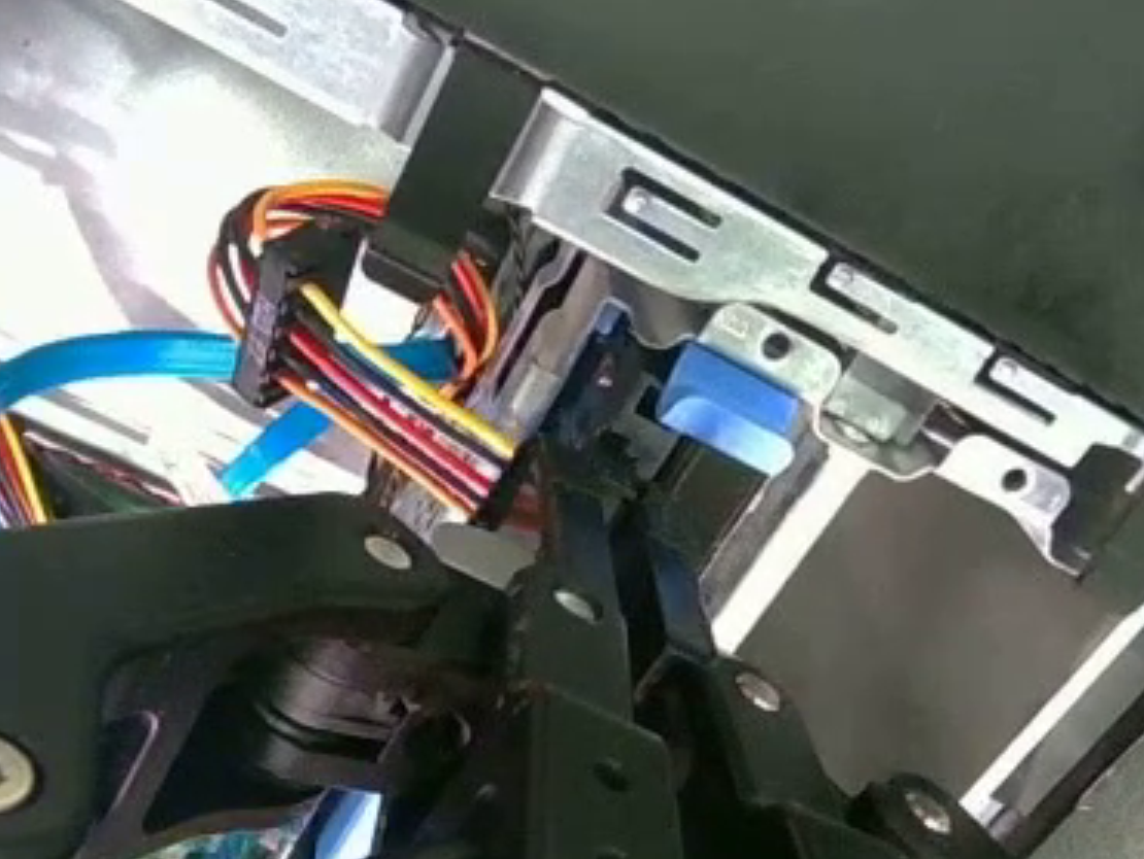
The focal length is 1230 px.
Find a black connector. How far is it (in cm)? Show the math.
Pixel: (316, 251)
Edge pixels: (259, 402), (320, 220)
Span in the image = √((320 − 259)² + (402 − 220)²) = 192 px
Physical span ≈ 2.5 cm
Distance = focal length × physical span / span in the image = 1230 × 2.5 / 192 = 16.0 cm
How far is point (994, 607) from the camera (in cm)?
20.0
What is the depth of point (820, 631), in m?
0.271
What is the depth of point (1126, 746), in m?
0.155
